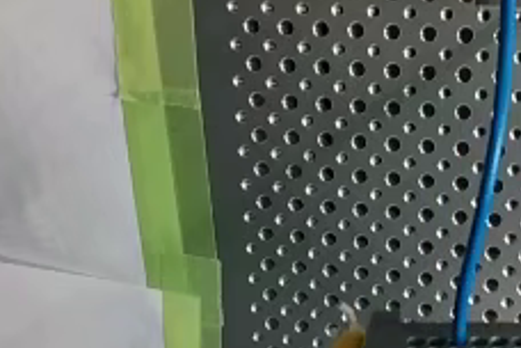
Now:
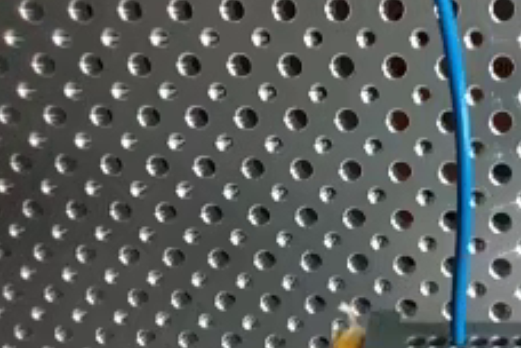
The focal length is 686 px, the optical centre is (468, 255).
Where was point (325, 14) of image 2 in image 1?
[518, 258]
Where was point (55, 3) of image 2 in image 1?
[345, 237]
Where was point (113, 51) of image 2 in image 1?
[377, 267]
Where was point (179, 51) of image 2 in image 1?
[420, 271]
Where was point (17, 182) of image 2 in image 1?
[296, 338]
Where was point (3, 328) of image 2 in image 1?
out of view
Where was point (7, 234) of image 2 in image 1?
out of view
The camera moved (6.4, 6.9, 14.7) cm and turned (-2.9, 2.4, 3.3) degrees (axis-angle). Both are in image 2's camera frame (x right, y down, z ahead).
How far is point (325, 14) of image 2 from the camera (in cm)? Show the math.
Match in image 1: (518, 258)
Lens distortion: small
Corrected for the turn = (518, 258) rotated by (2.9, -2.4, -3.3) degrees = (488, 221)
Parallax in y = 221 - 14 = 207 px
Pixels from centre = 221 - 255 = -34 px
Depth = (focal length · move down - pixels from centre · move ahead) / parallax = (686 · 6.9 - (-34) · 14.7) / 207 = (4733.4 - (-499.8)) / 207 = 5233.2 / 207 = 25.3 cm
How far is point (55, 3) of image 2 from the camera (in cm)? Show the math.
Match in image 1: (345, 237)
Lens distortion: small
Corrected for the turn = (345, 237) rotated by (2.9, -2.4, -3.3) degrees = (313, 210)
Parallax in x = 313 - 55 = 258 px
Pixels from centre = 313 - 468 = -155 px
Depth = (focal length · move right - pixels from centre · move ahead) / parallax = (686 · 6.4 - (-155) · 14.7) / 258 = (4390.4 - (-2278.5)) / 258 = 6668.9 / 258 = 25.8 cm
